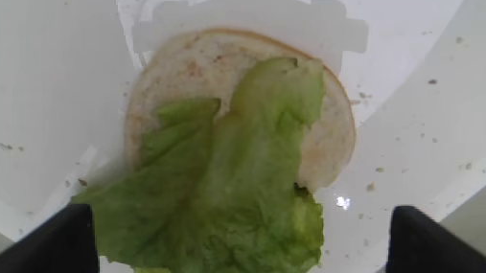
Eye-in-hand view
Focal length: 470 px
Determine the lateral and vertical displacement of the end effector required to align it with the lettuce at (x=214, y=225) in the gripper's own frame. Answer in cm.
To center the lettuce at (x=214, y=225) on the tool axis, the gripper moves 1.1 cm to the left and 3.3 cm down.
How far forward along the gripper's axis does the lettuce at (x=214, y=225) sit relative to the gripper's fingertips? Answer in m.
Measured along the approach axis, the fingertips are short of the lettuce at (x=214, y=225) by 0.054 m.
